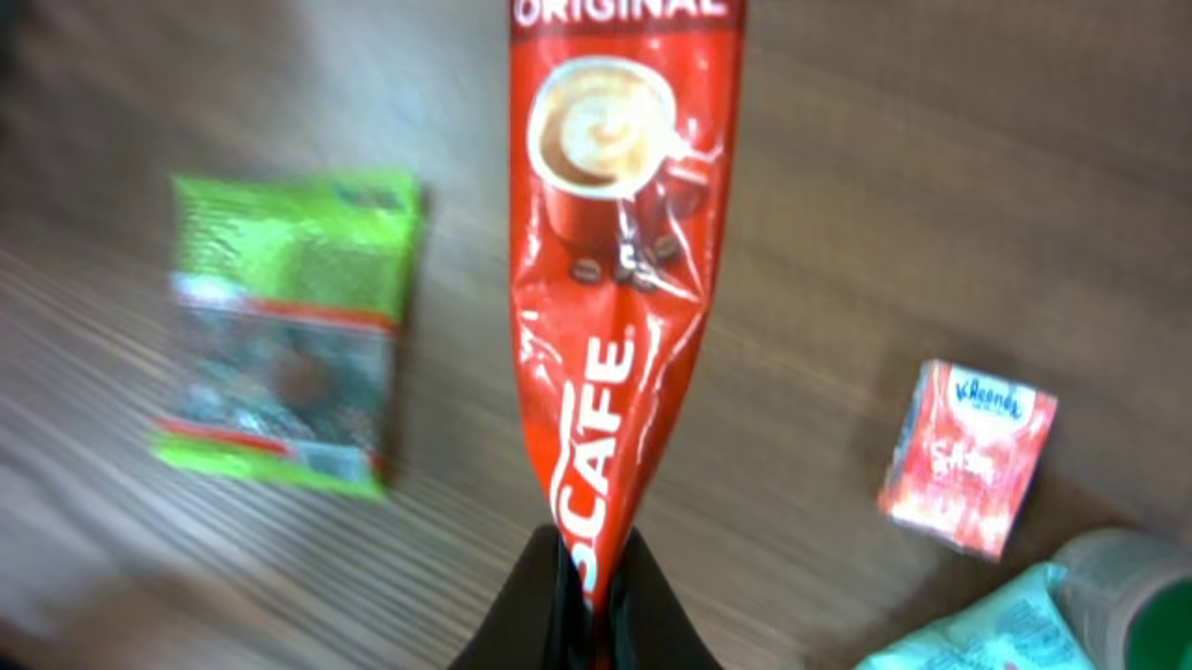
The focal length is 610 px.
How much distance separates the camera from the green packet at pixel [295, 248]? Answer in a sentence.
Looking through the camera, the green packet at pixel [295, 248] is about 35.0 cm away.
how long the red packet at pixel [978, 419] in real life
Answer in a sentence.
Measured along its longest side, the red packet at pixel [978, 419] is about 7.5 cm.
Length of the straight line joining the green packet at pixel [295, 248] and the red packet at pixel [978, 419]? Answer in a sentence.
Measured point to point, the green packet at pixel [295, 248] and the red packet at pixel [978, 419] are 36.4 cm apart.
